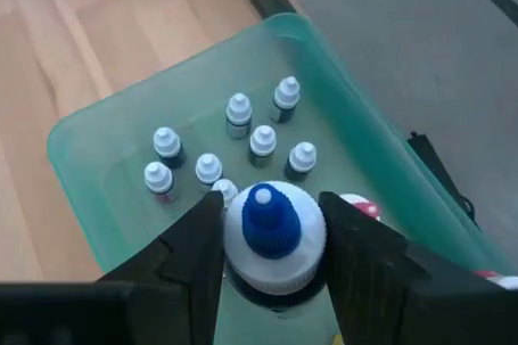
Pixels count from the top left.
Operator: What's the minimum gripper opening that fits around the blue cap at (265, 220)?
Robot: ~13mm.
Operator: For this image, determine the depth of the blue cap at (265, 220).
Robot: ~82mm.
